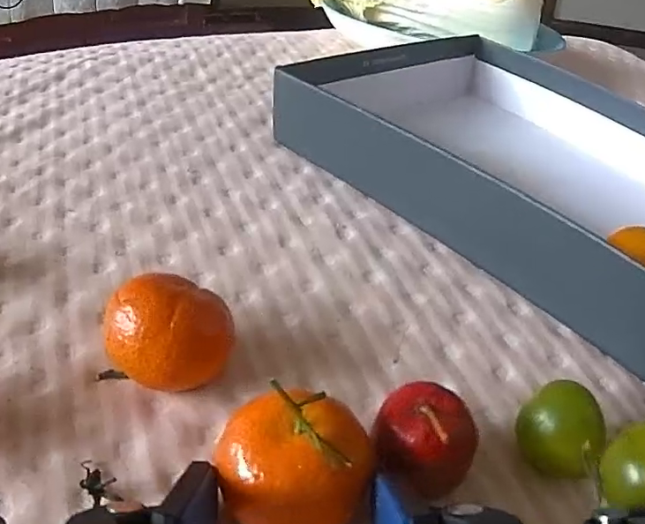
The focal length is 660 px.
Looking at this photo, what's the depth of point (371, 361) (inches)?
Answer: 8.6in
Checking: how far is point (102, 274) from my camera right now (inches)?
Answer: 9.7in
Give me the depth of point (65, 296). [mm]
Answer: 233mm
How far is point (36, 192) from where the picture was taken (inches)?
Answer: 11.5in
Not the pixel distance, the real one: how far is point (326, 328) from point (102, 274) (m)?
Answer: 0.089m
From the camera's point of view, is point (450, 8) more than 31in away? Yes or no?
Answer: no
